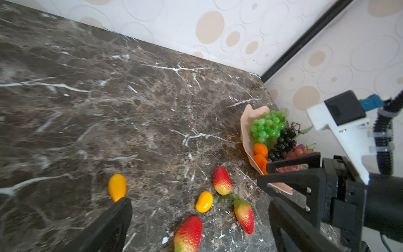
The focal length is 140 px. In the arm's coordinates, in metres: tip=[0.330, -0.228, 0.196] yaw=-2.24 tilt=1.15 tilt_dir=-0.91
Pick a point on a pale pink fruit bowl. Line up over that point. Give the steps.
Pale pink fruit bowl: at (247, 122)
Going straight down, the gripper lands at: (144, 223)
Error right in the picture ~ 0.253 m
Error up in the picture ~ 0.254 m
Picture right, in the arm's axes = (cos(yaw), sin(yaw)) = (cos(-2.24), sin(-2.24)) = (-0.620, -0.784)
Picture up, in the arm's axes = (-sin(yaw), cos(yaw)) = (0.784, -0.620)
Move = error right * picture right + error up * picture up = 0.253 * (-0.620, -0.784) + 0.254 * (0.784, -0.620) = (0.042, -0.356) m
Goal = tip + move = (0.330, -0.228) + (0.042, -0.356) = (0.372, -0.584) m
Length of the move = sqrt(0.042**2 + (-0.356)**2) = 0.358 m
Lined up before the move (within 0.02 m)? 0.358 >= 0.02, so no
